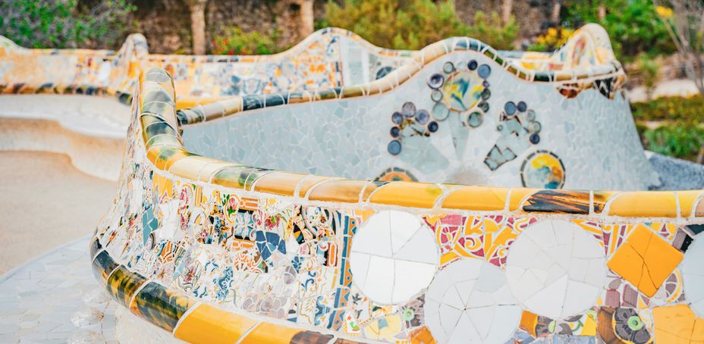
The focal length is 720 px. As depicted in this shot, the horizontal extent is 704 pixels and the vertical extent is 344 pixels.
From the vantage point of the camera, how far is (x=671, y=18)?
14.6 metres

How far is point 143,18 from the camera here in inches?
554

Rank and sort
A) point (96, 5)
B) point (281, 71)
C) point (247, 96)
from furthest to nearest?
point (96, 5)
point (281, 71)
point (247, 96)

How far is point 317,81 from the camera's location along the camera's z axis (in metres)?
6.18

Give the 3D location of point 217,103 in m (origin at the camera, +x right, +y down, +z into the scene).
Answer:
(-0.61, -0.31, 3.26)

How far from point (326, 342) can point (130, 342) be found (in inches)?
34.6

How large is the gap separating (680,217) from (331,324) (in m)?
0.79

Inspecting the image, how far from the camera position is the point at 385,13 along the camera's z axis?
14.3 m

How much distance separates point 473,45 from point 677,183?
2.42m

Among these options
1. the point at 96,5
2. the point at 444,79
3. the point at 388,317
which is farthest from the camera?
the point at 96,5

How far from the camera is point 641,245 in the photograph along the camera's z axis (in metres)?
1.52

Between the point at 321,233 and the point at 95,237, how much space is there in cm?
110

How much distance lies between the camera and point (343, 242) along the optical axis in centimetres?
169

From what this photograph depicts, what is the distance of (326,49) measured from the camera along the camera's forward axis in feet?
20.4

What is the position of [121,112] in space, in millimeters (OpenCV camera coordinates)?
(-2068, -535, 6492)

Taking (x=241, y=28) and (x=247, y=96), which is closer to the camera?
(x=247, y=96)

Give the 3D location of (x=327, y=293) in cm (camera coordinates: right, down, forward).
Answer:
(-6, 28, 169)

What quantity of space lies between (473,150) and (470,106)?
0.87 ft

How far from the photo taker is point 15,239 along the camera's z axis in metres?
4.02

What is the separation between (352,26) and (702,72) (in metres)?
7.66

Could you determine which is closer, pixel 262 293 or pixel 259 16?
pixel 262 293

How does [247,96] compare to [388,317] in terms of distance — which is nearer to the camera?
[388,317]

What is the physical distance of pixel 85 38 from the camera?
998 cm
